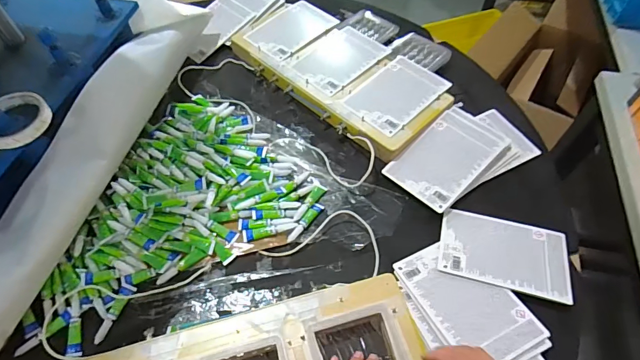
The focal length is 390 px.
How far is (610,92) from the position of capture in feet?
2.528

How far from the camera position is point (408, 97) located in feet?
2.228

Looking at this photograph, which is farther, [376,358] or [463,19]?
[463,19]

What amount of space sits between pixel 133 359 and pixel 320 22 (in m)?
0.691

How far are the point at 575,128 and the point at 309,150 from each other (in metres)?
0.603

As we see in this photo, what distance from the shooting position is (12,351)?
0.471 m

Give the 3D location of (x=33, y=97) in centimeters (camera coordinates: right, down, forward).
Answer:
(-39.9, -11.4, 52.7)

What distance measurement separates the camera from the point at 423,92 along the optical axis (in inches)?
26.83

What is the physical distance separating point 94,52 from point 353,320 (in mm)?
567

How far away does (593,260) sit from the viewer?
1.220 meters

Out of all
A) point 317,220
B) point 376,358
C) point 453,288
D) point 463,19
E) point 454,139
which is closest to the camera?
point 376,358

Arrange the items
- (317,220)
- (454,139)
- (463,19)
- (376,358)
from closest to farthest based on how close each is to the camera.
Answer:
(376,358)
(317,220)
(454,139)
(463,19)

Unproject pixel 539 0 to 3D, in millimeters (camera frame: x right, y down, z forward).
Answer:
(1138, -928, 2115)

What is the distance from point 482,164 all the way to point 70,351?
64.7 cm

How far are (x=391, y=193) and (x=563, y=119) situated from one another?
2.652ft

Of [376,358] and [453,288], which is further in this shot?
[453,288]

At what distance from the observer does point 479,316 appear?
492 millimetres

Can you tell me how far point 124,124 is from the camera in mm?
601

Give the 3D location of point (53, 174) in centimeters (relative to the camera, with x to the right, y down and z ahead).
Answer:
(-37.4, -0.8, 52.7)

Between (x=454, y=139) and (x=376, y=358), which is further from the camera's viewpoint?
(x=454, y=139)

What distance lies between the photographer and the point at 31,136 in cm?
49.8

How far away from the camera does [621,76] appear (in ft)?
2.594

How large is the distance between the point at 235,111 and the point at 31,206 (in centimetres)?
34.8
